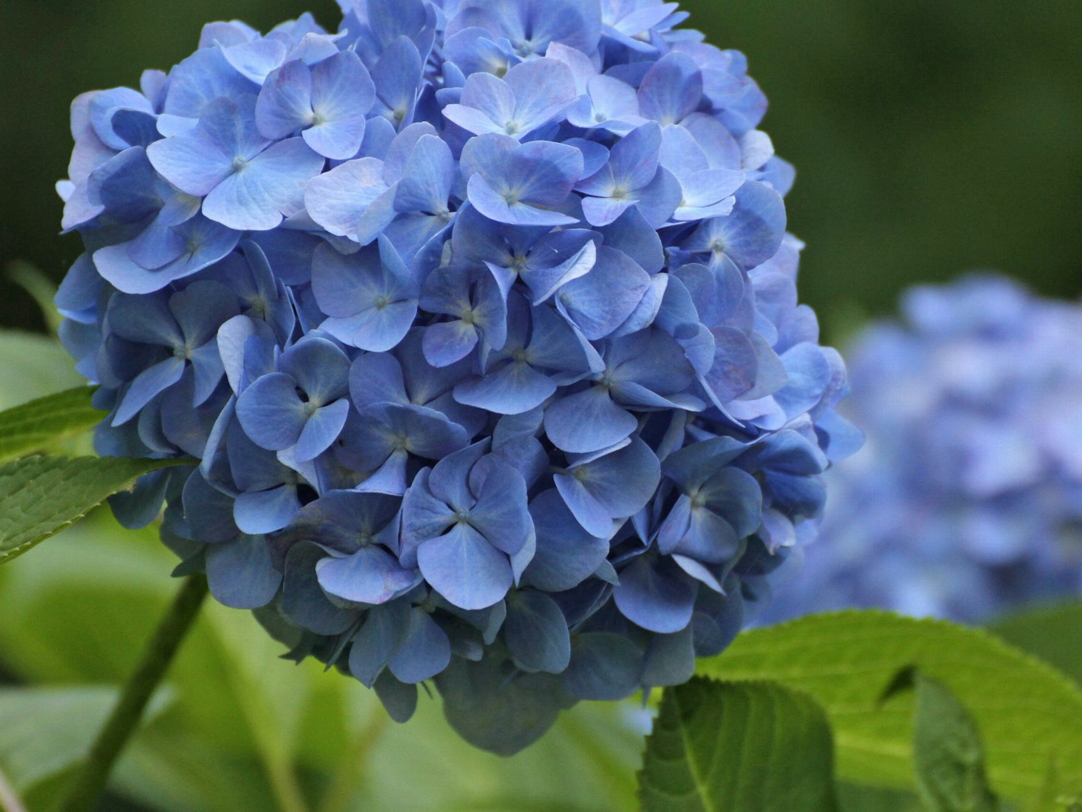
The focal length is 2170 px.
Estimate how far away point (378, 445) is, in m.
0.402
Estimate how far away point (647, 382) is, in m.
0.410
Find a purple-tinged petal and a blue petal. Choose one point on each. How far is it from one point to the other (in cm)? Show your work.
Purple-tinged petal: at (365, 576), depth ≈ 39.8 cm
Blue petal: at (188, 264), depth ≈ 41.1 cm
Difference in the image plane ≈ 6.7 cm
Depth difference = 41.1 - 39.8 = 1.3 cm
Straight-line distance = √(difference in the image plane² + depth difference²) = √(6.7² + 1.3²) = 6.8 cm
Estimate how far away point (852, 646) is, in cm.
47.9
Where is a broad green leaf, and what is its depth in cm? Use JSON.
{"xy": [979, 678], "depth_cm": 48.0}
